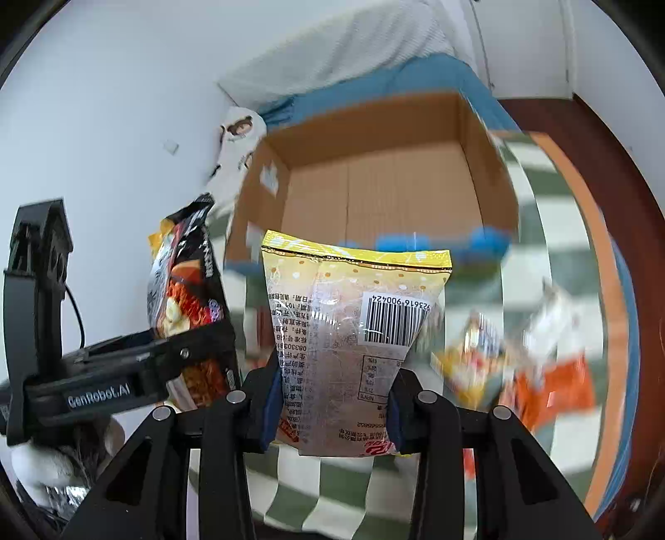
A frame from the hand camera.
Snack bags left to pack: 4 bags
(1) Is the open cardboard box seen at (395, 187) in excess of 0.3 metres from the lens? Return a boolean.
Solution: true
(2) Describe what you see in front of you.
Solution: A snack bag with a yellow top and a barcode is held between two black gripper fingers, above a bed with a green and white checkered cover. An open cardboard box sits on the bed, with colorful packages lying to its right. On the left, a black robotic gripper is next to another snack bag, mostly black and red.
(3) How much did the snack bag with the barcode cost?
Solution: Can't tell from the photo.
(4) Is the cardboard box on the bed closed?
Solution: No, the cardboard box is open.
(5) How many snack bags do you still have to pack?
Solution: I still have 4 bags left to pack.
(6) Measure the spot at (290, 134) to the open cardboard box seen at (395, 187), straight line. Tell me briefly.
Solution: Estimated: 0.216 metres.
